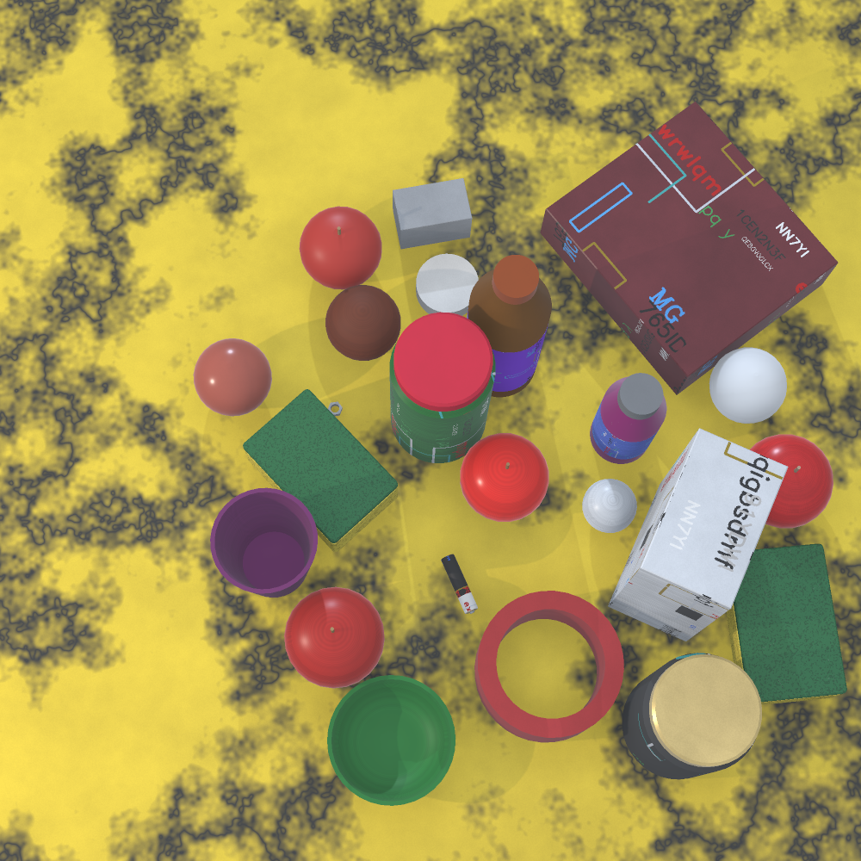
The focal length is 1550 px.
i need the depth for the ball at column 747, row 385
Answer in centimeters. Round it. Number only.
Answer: 113
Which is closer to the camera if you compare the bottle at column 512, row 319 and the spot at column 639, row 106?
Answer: bottle at column 512, row 319
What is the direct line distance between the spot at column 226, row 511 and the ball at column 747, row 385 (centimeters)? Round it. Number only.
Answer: 39
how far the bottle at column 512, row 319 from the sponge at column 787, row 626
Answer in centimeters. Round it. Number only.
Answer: 30
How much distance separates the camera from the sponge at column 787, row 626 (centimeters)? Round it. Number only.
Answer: 110
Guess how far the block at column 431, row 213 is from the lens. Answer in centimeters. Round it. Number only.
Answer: 118
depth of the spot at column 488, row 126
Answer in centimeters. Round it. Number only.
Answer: 124
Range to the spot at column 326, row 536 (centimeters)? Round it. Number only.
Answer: 111
